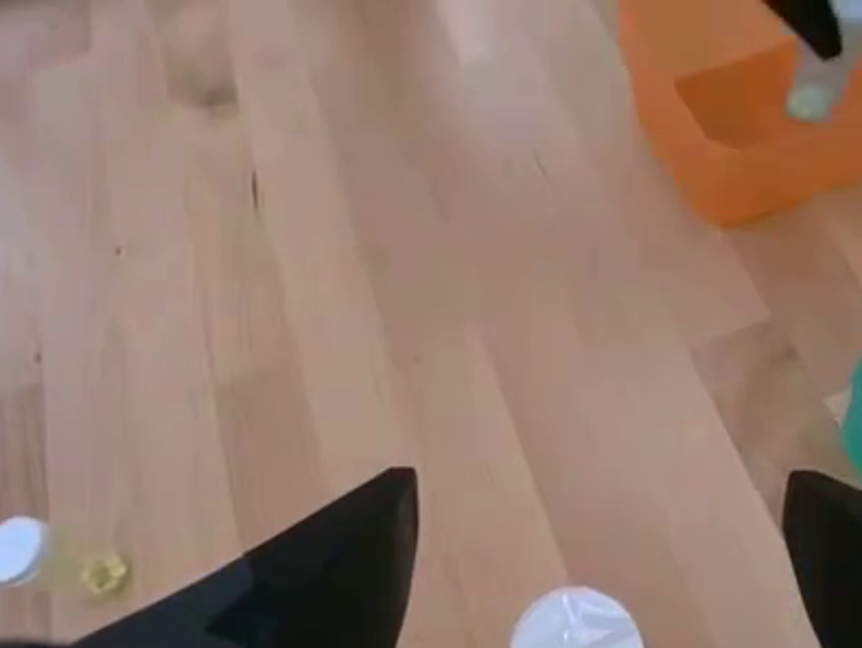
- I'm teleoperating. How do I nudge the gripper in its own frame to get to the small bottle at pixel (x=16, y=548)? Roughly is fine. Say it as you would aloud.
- Left two hundred nineteen millimetres, down one hundred three millimetres and forward one hundred forty-eight millimetres.
